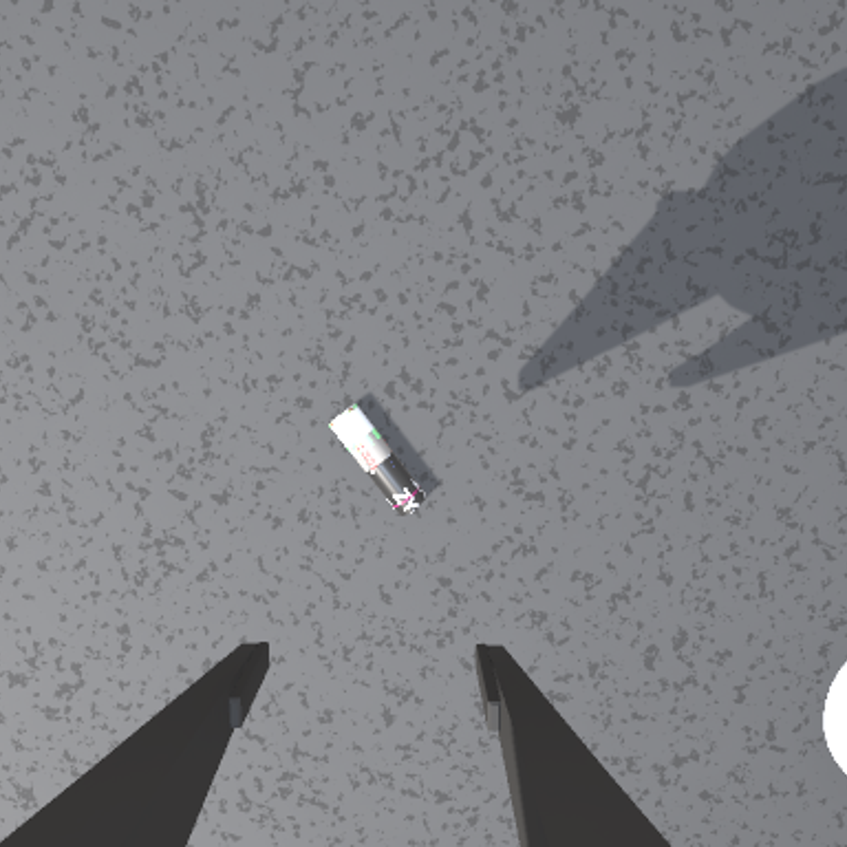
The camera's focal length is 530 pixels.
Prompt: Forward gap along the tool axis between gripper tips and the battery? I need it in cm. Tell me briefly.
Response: I'd say 10.3 cm.

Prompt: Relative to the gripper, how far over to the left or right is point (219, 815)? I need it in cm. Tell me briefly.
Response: Around 8.5 cm left.

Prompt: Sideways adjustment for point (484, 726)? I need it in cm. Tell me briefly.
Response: 4.3 cm right, approximately.

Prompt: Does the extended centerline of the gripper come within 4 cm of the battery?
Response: Yes.

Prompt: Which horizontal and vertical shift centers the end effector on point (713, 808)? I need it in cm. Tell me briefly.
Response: Jog 15.3 cm right and 14.8 cm down.

